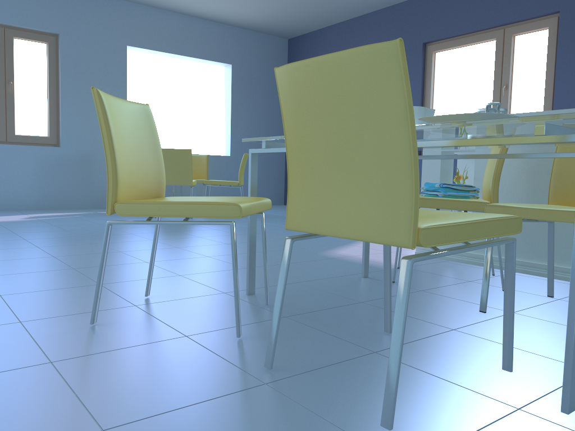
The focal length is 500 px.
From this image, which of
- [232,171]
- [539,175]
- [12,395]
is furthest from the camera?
[232,171]

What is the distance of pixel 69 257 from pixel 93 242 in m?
0.59

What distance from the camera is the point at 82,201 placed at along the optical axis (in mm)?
5858

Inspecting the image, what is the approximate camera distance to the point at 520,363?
1.26 meters

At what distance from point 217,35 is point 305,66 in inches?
245

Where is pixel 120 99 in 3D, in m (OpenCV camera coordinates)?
(-0.53, -0.37, 1.59)

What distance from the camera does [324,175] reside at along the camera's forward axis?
1048 millimetres

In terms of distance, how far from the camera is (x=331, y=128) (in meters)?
1.00

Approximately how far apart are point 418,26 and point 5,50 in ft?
14.8

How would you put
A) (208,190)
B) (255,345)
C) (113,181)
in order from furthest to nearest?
1. (208,190)
2. (113,181)
3. (255,345)

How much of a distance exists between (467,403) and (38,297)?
1.48 meters

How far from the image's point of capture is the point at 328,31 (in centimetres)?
679

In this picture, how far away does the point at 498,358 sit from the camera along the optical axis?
129cm

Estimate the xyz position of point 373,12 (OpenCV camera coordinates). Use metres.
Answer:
(1.06, -2.51, 6.14)

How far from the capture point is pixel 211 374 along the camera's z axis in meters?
1.14

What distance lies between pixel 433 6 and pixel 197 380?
540cm

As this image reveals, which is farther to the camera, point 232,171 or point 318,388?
point 232,171

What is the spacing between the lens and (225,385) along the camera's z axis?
3.55ft

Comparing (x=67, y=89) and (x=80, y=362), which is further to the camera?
(x=67, y=89)

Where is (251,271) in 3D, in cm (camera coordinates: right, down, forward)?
(-14, 21, 190)

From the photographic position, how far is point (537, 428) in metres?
0.93

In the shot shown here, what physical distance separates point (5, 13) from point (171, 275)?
455cm
